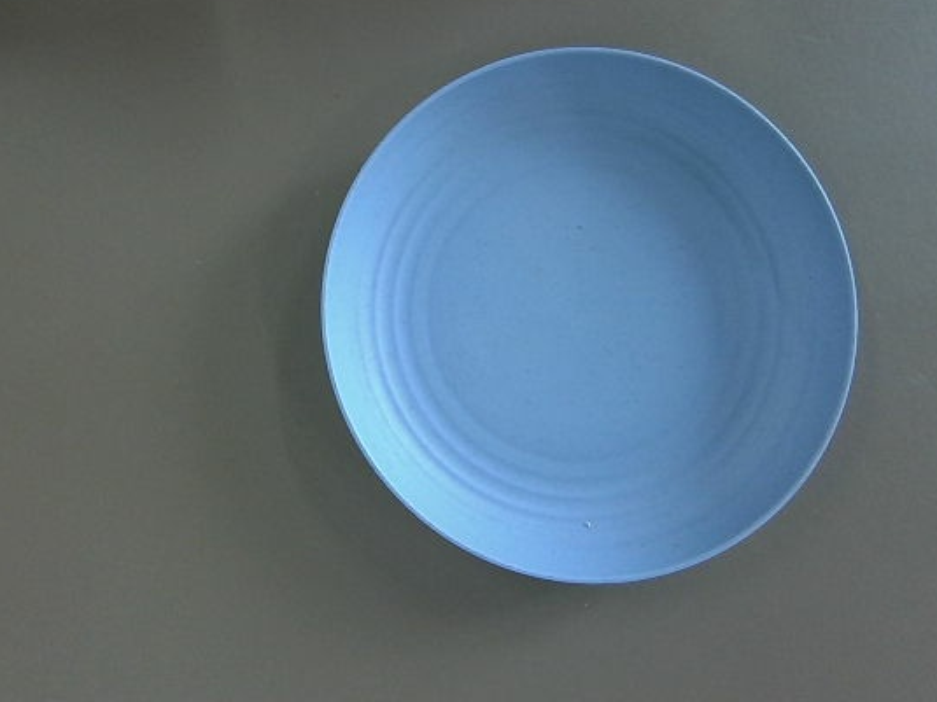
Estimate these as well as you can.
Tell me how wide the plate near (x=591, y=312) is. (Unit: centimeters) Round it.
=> 23 centimeters
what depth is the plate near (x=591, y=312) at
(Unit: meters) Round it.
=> 0.37 meters
